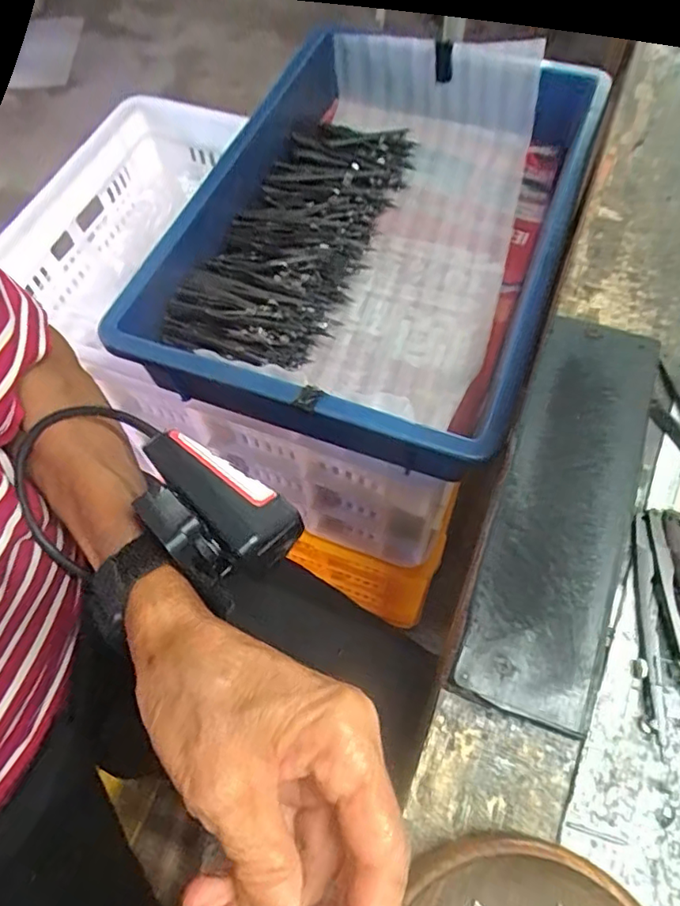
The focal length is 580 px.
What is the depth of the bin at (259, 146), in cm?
48.1
